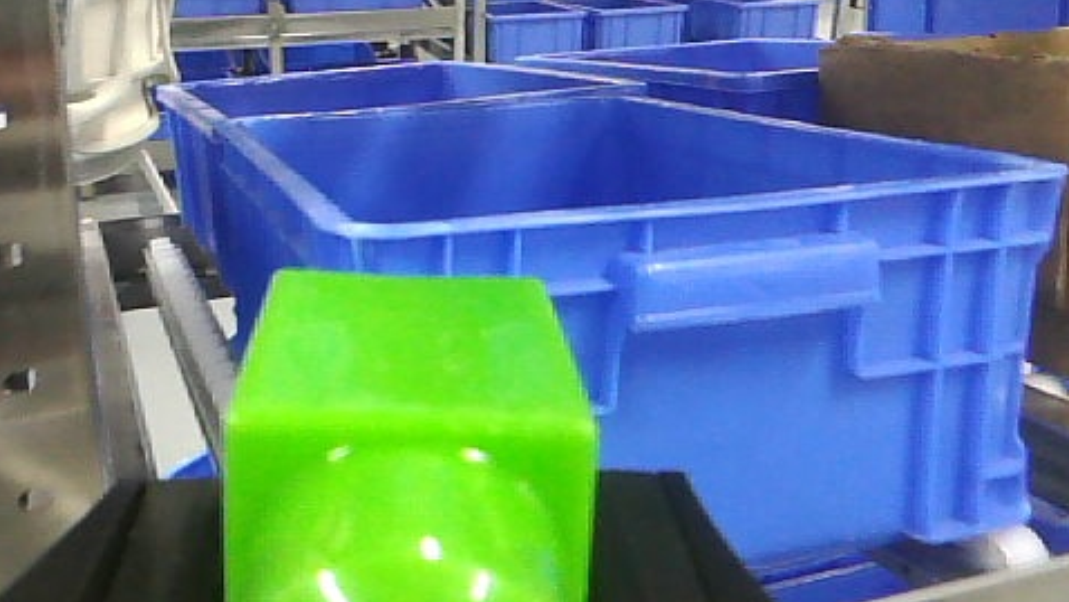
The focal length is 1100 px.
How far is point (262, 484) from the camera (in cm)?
8.7
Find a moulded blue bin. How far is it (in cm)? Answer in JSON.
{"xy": [743, 260], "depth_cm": 40.1}
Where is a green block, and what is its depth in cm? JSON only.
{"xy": [408, 419], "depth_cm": 8.8}
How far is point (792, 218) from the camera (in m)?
0.421
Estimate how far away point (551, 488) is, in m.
0.089
